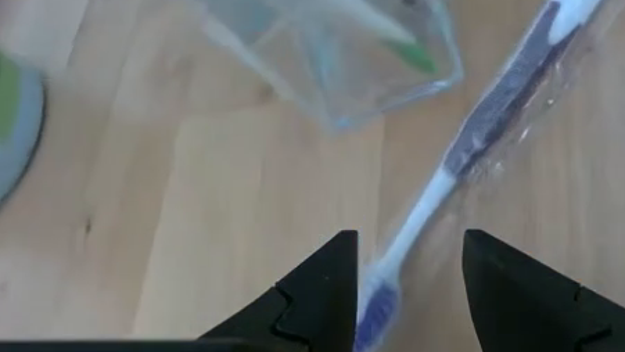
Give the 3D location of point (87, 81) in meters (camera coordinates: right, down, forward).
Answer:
(-0.115, -0.050, 0.246)

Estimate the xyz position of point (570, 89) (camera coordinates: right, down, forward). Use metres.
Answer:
(0.078, -0.026, 0.127)

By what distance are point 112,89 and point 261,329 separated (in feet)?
0.670

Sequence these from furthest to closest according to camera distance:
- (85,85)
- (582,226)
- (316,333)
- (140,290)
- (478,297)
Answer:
(85,85) > (140,290) > (582,226) > (478,297) > (316,333)

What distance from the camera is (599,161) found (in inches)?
4.61

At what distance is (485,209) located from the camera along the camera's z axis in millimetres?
128

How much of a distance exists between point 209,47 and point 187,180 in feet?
0.211

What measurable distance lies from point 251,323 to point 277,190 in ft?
0.335

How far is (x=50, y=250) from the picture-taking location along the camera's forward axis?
21.4 centimetres

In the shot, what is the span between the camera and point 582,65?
0.127 metres

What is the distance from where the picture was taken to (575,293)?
0.067 metres

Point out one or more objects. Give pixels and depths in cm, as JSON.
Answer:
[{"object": "purple-handled brush", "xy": [502, 93], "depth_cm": 13.7}]

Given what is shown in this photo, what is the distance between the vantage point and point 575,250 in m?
0.113

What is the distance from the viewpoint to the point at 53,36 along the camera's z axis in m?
0.278

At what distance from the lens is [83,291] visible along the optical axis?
0.640ft

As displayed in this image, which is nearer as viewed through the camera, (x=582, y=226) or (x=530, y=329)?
(x=530, y=329)

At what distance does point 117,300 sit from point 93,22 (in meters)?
0.162

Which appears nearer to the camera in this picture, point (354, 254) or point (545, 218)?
point (354, 254)
